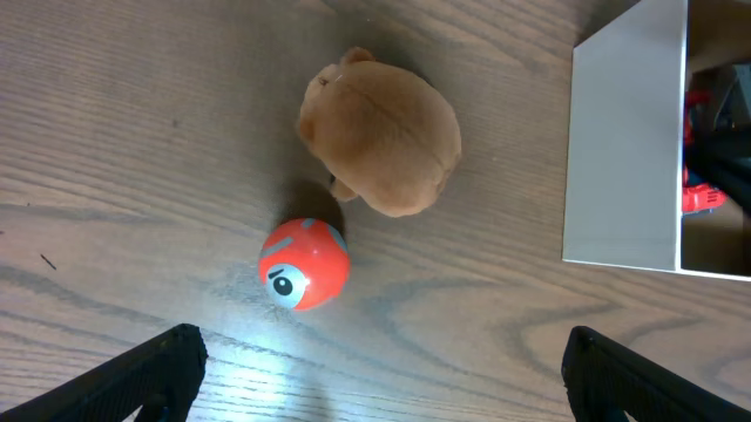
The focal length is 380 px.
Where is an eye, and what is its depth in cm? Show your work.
Position in the image: (288, 281)
Endpoints: (267, 276), (303, 294)
Span in pixels = √((303 − 267)² + (294 − 276)²) = 40 px
Actual span ≈ 2.5 cm
Distance = focal length × actual span ÷ span in pixels = 380 × 2.5 ÷ 40 = 23.8 cm
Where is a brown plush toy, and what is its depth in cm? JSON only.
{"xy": [379, 127], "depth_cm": 21.6}
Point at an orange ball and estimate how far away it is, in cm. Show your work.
Position in the image: (303, 261)
Endpoints: (263, 283), (344, 243)
Span in pixels = √((344 − 263)² + (283 − 243)²) = 90 px
Actual span ≈ 5.5 cm
Distance = focal length × actual span ÷ span in pixels = 380 × 5.5 ÷ 90 = 23.2 cm
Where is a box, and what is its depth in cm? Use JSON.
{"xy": [629, 230], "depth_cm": 24.8}
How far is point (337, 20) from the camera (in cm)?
29.6
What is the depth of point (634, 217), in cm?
24.5
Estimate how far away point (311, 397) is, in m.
0.28
